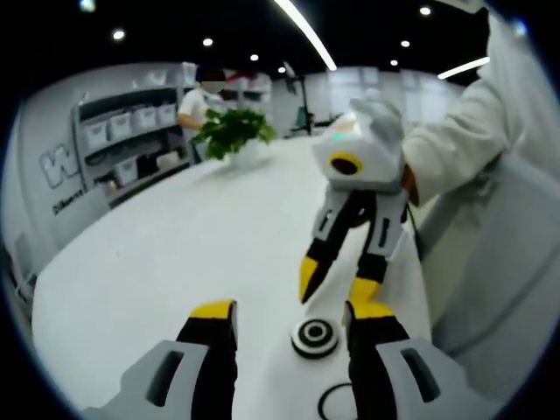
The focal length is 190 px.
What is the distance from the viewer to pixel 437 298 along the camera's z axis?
162 mm

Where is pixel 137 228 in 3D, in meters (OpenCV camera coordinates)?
(-0.440, 0.040, 0.415)

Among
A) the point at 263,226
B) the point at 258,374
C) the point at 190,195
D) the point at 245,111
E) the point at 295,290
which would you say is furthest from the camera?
the point at 245,111

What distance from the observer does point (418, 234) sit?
25.6 centimetres

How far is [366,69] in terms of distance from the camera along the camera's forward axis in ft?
11.341

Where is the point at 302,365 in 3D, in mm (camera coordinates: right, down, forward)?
(13, 135, 127)

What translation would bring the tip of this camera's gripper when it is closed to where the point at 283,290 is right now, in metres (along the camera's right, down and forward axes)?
(-0.008, 0.032, 0.097)

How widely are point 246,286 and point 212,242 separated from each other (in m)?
0.135

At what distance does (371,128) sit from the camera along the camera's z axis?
0.121 m

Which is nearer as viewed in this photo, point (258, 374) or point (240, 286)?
point (258, 374)

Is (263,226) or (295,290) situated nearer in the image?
(295,290)

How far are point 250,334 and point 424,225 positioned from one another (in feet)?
0.978

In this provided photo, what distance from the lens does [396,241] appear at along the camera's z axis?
0.136m

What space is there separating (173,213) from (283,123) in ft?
16.485

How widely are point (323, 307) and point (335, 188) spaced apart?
0.430 feet

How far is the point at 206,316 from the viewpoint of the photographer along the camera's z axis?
8.3 cm

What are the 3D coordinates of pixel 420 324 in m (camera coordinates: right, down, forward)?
(0.141, 0.115, 0.133)

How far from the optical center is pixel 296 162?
793mm

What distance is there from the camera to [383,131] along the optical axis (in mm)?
121

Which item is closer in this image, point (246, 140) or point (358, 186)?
point (358, 186)

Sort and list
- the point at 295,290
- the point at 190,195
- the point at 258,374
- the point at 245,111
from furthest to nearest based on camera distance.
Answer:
1. the point at 245,111
2. the point at 190,195
3. the point at 295,290
4. the point at 258,374

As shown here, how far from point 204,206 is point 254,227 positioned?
0.705ft

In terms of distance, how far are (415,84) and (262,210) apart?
551.4 centimetres

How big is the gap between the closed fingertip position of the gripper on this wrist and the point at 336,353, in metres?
0.083

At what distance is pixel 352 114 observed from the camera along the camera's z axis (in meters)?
0.138

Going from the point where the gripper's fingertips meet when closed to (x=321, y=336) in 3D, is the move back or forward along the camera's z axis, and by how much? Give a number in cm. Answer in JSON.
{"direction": "forward", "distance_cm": 2.0}

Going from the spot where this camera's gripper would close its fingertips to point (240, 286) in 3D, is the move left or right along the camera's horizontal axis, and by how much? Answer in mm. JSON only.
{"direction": "left", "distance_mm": 65}
